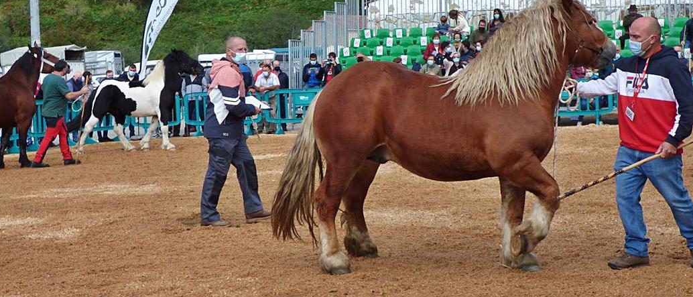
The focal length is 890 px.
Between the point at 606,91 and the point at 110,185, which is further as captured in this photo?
the point at 110,185

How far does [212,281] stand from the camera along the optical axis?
683 centimetres

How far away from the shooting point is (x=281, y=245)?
27.2ft

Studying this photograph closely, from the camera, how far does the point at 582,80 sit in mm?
19648

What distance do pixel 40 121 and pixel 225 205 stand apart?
10720mm

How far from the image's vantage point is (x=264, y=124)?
22.5 metres

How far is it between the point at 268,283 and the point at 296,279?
0.84ft

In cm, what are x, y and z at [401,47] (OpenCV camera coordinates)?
(159, -295, 2599)

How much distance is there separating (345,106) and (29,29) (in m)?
55.8

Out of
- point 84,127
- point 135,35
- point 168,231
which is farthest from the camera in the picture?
point 135,35

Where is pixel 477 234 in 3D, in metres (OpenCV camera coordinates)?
(1.26, 0.82, 8.54)

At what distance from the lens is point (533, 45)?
6.66 meters

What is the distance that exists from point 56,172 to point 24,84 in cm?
203

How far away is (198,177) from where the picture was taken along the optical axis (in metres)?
14.0

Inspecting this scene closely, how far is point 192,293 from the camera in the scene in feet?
21.1

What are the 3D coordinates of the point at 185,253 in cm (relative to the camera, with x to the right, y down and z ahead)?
(-146, 95, 809)

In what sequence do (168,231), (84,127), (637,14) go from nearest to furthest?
(168,231) < (84,127) < (637,14)

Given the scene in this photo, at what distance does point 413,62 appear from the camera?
2371 cm

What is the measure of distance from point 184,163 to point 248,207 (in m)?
6.67

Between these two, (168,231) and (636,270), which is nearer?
(636,270)

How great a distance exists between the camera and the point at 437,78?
7.04 metres

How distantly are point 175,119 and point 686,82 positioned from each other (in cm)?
1768
